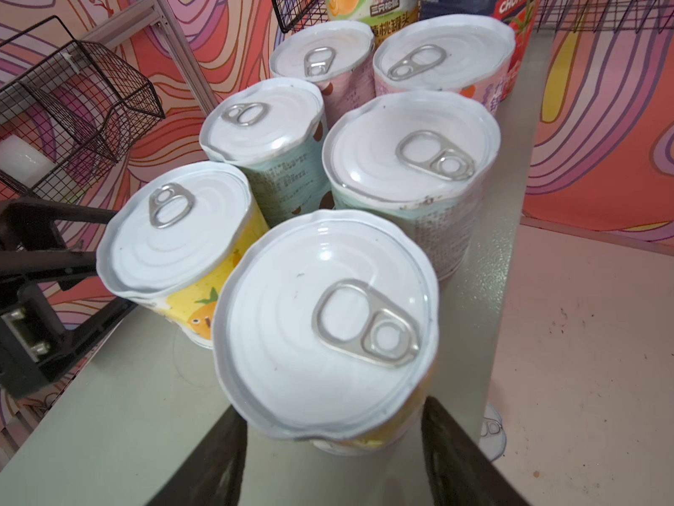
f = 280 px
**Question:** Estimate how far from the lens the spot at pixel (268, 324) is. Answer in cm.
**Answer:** The camera is 8.6 centimetres from the spot at pixel (268, 324).

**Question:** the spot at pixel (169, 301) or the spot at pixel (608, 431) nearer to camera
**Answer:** The spot at pixel (169, 301), by the look of it.

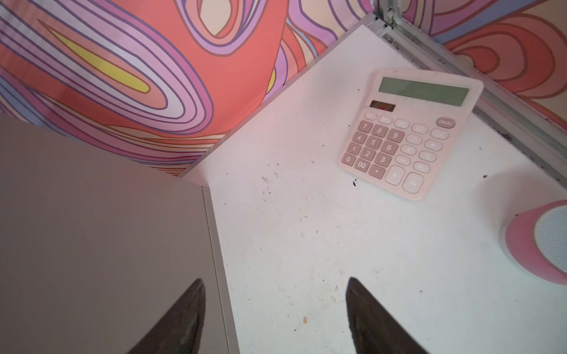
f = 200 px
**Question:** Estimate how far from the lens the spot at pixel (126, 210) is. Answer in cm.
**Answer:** The camera is 28.8 centimetres from the spot at pixel (126, 210).

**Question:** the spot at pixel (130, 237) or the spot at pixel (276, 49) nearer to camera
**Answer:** The spot at pixel (130, 237), by the look of it.

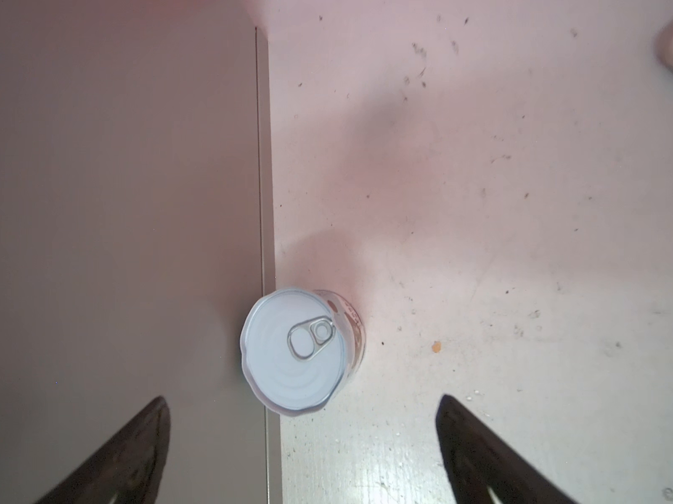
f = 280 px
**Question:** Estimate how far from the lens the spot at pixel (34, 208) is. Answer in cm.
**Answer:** The camera is 8.5 centimetres from the spot at pixel (34, 208).

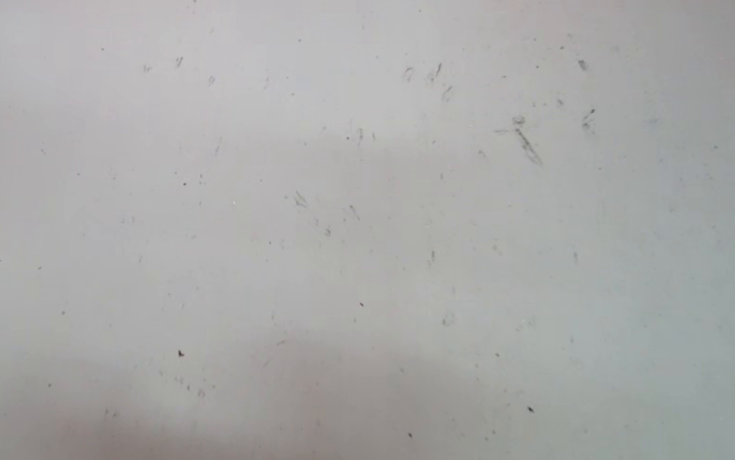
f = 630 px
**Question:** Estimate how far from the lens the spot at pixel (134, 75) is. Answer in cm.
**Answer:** The camera is 24.6 centimetres from the spot at pixel (134, 75).

